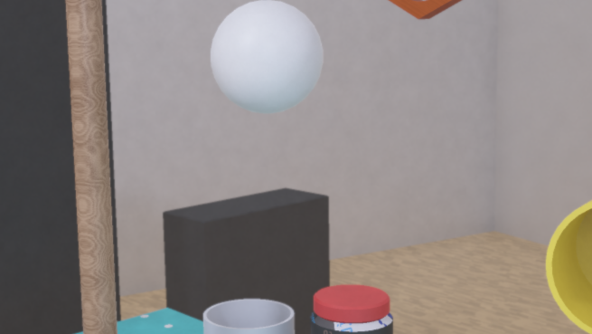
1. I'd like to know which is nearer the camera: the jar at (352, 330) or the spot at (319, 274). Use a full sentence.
Of the jar at (352, 330) and the spot at (319, 274), the lower depth value goes to the jar at (352, 330).
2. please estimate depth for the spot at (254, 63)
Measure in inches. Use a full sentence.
Relative to the camera, the spot at (254, 63) sits at a depth of 20.3 in.
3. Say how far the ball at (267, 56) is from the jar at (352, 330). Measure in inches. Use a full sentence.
The real-world distance between the ball at (267, 56) and the jar at (352, 330) is approximately 11.8 in.
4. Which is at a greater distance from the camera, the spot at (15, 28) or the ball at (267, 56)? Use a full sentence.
Given the spot at (15, 28) and the ball at (267, 56), the farther one from the lens is the spot at (15, 28).
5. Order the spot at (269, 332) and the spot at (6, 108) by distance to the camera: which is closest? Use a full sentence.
The spot at (269, 332) and the spot at (6, 108) differ in depth, and the closer of them is the spot at (269, 332).
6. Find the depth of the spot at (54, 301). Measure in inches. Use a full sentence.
From the lens, the spot at (54, 301) is about 46.8 in away.
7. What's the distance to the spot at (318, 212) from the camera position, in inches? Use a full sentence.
The estimated depth of the spot at (318, 212) from the camera is 107.3 in.
